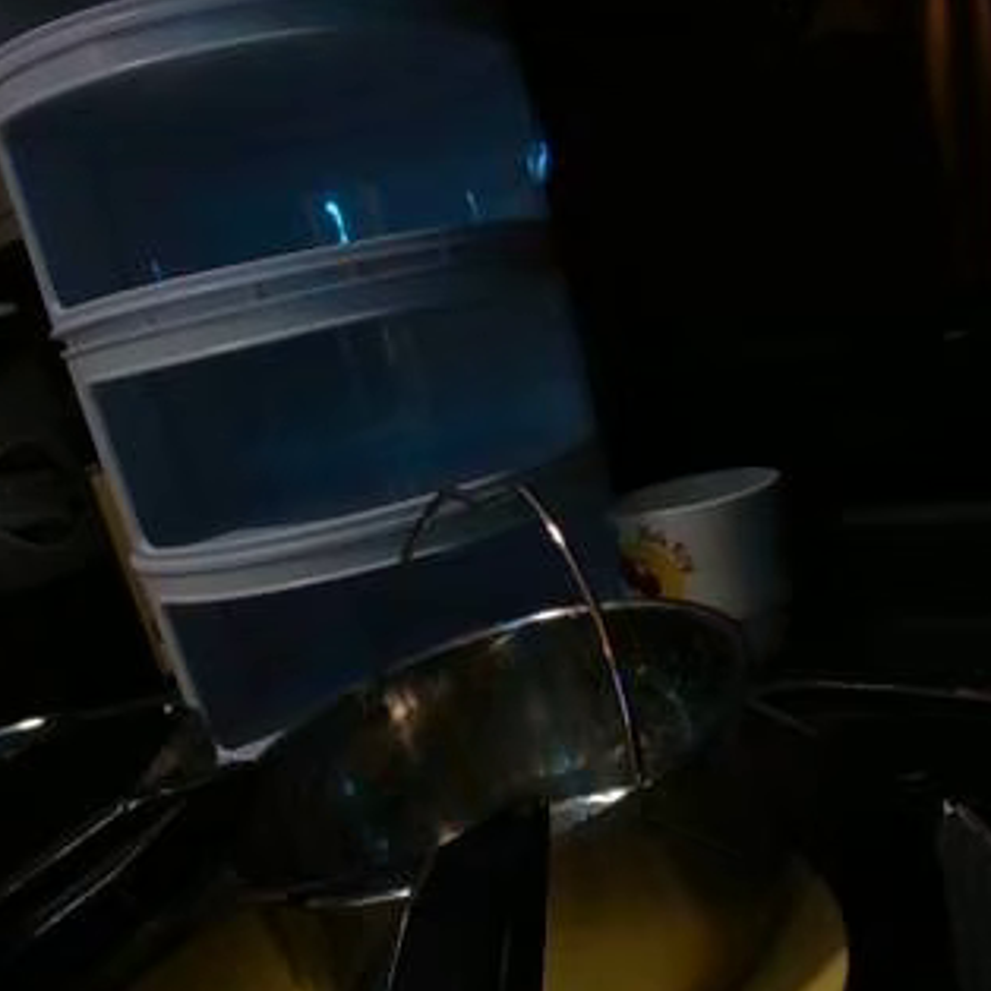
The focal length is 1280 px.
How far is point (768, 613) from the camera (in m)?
0.592
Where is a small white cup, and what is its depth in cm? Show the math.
Location: (699, 534)
Edges: (621, 573), (785, 558)
Span in the image = sqrt((785 - 621)^2 + (573 - 558)^2) = 165 px
Actual span: about 7.6 cm
Depth = focal length * actual span / span in the image = 1280 * 7.6 / 165 = 59.0 cm
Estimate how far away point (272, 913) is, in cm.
29.8
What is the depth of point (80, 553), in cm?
80.2
